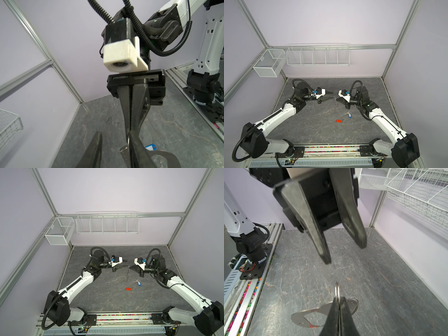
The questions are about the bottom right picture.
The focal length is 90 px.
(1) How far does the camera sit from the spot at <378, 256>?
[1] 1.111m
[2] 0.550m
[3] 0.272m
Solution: 2
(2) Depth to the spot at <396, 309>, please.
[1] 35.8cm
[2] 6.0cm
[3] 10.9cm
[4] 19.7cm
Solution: 1
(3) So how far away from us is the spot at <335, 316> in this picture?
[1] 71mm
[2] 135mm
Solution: 1
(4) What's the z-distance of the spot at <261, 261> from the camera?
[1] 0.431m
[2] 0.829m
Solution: 1
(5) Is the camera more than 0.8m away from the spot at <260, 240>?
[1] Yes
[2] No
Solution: 2
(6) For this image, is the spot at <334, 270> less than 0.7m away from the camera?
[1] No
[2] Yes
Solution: 2
